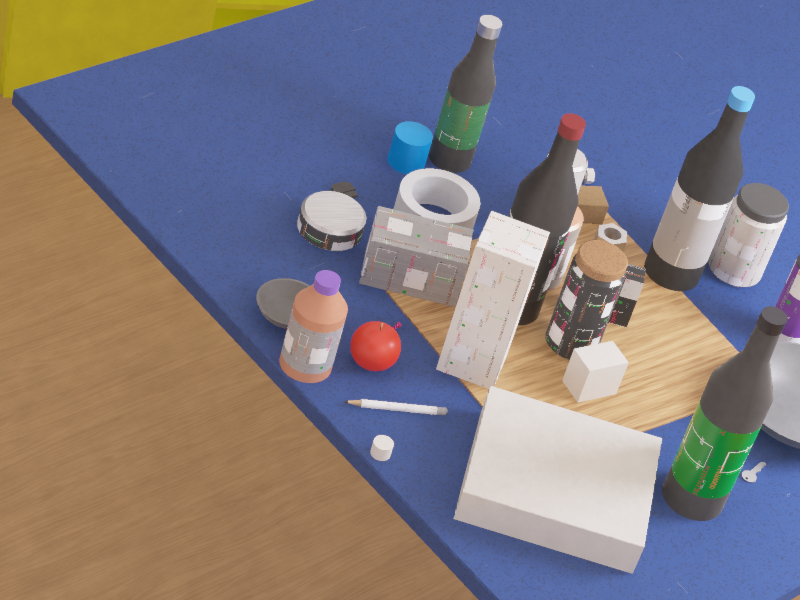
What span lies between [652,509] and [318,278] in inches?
18.86

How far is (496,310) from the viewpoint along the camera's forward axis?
266.7cm

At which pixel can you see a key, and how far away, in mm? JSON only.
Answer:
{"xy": [751, 474], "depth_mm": 2737}

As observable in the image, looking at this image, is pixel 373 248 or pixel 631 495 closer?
pixel 631 495

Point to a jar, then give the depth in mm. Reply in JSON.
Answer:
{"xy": [587, 297], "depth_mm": 2742}

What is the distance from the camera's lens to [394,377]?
2730 millimetres

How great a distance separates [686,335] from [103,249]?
62.11 inches

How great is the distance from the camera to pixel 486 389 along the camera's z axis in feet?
9.009

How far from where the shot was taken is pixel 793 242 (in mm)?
3099

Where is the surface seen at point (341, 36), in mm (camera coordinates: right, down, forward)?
(-83, -376, 3222)

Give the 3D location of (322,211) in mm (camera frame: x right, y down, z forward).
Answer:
(-99, -113, 2874)

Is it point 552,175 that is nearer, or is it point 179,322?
point 552,175

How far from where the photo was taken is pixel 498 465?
2.591 m

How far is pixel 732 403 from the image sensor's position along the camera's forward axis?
100.00 inches

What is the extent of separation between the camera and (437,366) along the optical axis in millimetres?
2748

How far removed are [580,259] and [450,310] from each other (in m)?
0.199

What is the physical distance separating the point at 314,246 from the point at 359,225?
6.3 cm

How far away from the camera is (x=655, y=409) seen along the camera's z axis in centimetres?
278.6
